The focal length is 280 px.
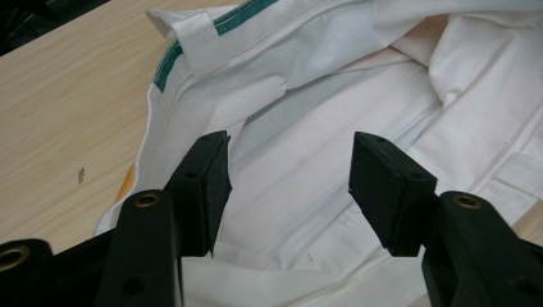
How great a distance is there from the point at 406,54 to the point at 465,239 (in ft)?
0.80

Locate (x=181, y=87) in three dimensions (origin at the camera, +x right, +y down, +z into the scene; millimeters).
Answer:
(-58, -42, 177)

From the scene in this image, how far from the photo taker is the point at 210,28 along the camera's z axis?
0.538 feet

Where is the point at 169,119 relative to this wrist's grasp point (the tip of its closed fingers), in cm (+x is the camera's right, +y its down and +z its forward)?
(-7.3, -2.3, 6.2)

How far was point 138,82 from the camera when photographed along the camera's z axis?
0.29 m

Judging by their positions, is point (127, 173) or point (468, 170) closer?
point (468, 170)

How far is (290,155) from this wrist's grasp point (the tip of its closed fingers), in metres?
0.12

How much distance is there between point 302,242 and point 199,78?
0.425ft

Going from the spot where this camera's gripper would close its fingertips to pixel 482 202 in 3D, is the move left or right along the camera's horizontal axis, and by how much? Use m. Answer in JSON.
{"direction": "right", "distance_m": 0.046}

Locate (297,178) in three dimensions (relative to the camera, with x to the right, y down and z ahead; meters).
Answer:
(0.021, 0.020, 0.227)

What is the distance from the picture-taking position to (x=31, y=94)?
11.88 inches

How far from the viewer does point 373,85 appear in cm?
25.8

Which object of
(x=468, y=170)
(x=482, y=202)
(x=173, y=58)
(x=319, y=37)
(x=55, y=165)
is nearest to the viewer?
(x=482, y=202)

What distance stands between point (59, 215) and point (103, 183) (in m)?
0.04

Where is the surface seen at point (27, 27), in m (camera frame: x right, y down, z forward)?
(-1.236, -0.640, 1.401)

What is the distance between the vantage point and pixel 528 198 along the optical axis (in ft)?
0.55

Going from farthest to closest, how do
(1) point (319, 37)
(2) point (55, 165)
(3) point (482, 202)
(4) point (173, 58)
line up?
(2) point (55, 165), (1) point (319, 37), (4) point (173, 58), (3) point (482, 202)

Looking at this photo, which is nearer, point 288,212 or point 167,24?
point 167,24

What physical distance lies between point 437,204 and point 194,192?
0.07 m

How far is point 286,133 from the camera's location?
246mm

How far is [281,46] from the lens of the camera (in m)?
0.21

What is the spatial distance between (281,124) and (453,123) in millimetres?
135

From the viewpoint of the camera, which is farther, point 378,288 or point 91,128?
point 91,128

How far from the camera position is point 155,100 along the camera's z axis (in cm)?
14.7

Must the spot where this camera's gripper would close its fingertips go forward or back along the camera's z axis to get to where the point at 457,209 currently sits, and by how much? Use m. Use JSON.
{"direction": "back", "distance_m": 0.042}

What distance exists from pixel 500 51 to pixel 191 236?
26.1cm

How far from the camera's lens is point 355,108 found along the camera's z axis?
0.816 ft
